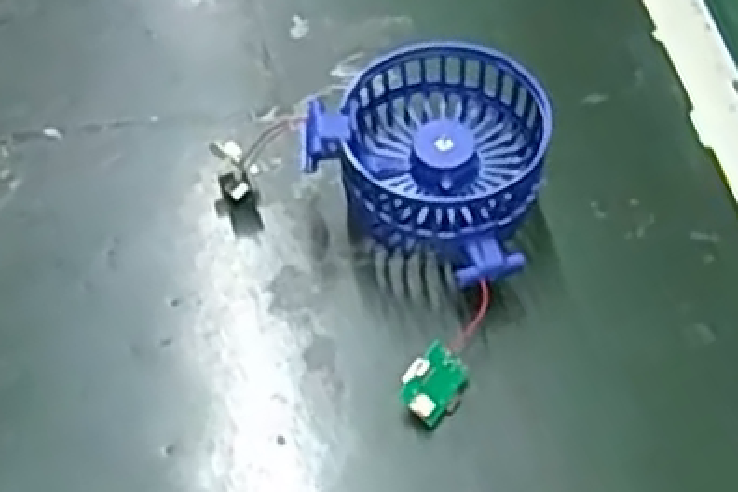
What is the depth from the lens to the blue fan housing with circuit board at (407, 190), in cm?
49.2
